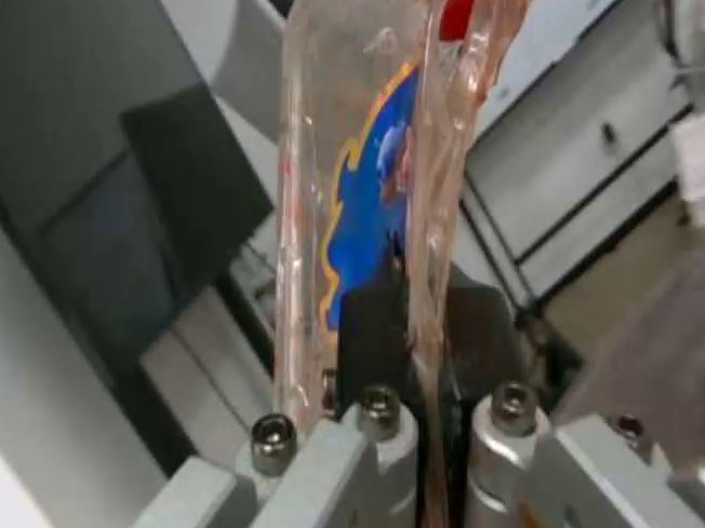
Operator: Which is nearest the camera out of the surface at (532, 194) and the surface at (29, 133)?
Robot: the surface at (29, 133)
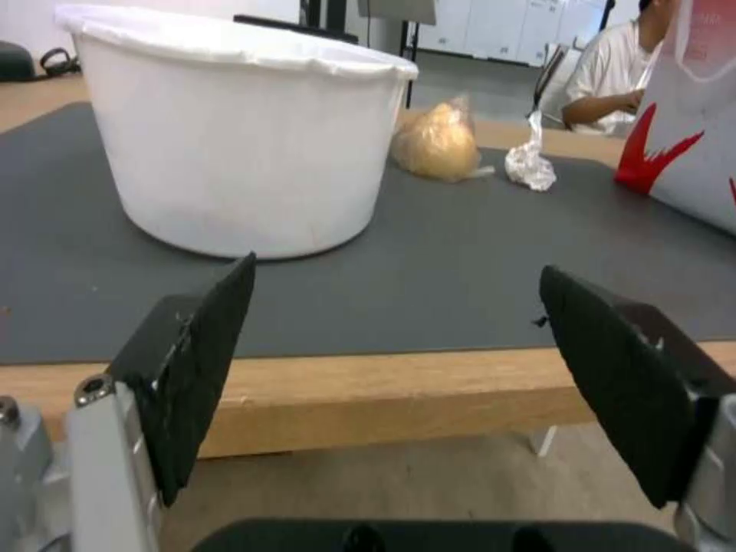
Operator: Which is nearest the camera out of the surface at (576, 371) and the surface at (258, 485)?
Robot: the surface at (576, 371)
